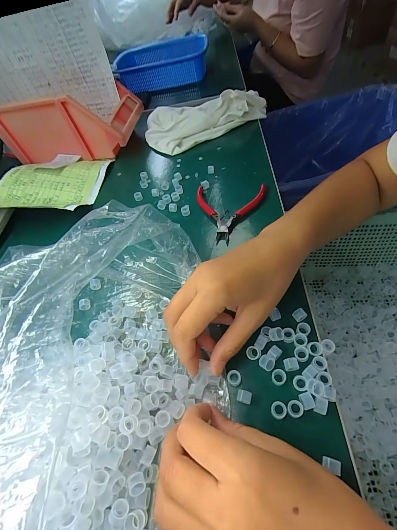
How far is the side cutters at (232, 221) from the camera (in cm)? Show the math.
Edge pixels: (196, 195), (265, 195)
Real span ≈ 9.5 cm
Span in the image = 265 - 196 = 69 px
Focal length ≈ 260 px
Distance = focal length · real span / span in the image = 260 · 9.5 / 69 = 35.8 cm
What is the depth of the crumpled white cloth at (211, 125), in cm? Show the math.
Edge pixels: (144, 136), (266, 106)
Real span ≈ 25.3 cm
Span in the image = √((266 - 144)² + (136 - 106)²) = 126 px
Distance = focal length · real span / span in the image = 260 · 25.3 / 126 = 52.2 cm
